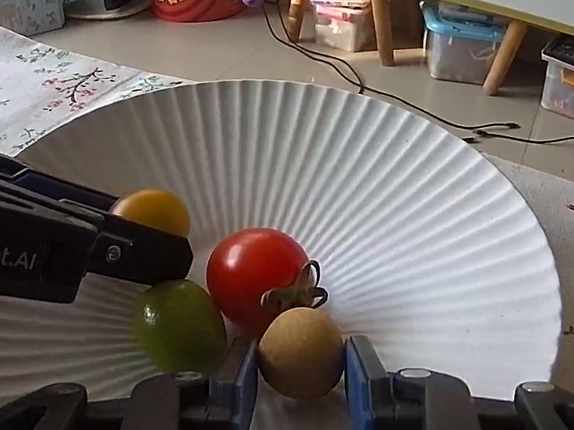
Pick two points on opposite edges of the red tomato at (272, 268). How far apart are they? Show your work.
Real size ≈ 3.3 cm
Opposite edges: (215, 303), (304, 250)
Size in the image = √((304 - 215)² + (303 - 250)²) = 104 px
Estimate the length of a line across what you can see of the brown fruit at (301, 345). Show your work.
Real size ≈ 2.4 cm
Opposite edges: (301, 307), (301, 400)
Size in the image = 400 - 307 = 93 px
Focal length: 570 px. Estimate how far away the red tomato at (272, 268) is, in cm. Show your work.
Depth = focal length · real size / size in the image = 570 · 3.3 / 104 = 18.1 cm
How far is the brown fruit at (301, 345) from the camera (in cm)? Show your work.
Depth = focal length · real size / size in the image = 570 · 2.4 / 93 = 14.7 cm
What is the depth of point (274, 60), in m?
1.134
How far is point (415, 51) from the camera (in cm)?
114.8
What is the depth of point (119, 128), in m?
0.234
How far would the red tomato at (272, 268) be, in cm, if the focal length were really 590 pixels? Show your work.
Depth = focal length · real size / size in the image = 590 · 3.3 / 104 = 18.7 cm
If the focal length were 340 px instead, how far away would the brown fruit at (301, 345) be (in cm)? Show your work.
Depth = focal length · real size / size in the image = 340 · 2.4 / 93 = 8.8 cm
